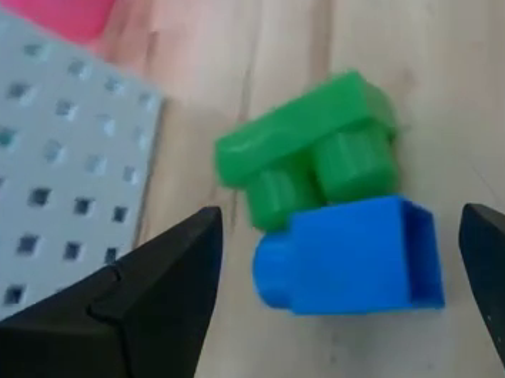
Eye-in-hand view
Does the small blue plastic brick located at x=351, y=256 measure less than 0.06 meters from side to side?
Yes
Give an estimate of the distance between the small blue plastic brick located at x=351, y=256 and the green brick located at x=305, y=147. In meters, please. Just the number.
0.041
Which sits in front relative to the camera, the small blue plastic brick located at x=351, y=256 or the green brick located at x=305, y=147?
small blue plastic brick
